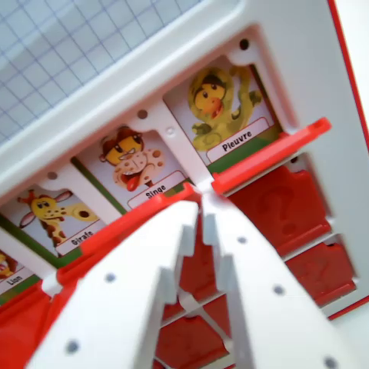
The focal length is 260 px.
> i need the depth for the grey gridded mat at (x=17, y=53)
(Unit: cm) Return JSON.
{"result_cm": 5.9}
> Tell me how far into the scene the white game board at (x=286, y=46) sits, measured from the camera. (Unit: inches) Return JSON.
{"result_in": 2.6}
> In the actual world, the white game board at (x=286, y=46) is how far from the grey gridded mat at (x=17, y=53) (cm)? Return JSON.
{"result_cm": 6.4}
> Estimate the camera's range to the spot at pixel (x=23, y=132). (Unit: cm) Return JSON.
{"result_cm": 6.7}
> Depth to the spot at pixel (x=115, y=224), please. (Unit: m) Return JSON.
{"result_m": 0.086}
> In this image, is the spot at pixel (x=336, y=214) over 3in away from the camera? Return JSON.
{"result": true}
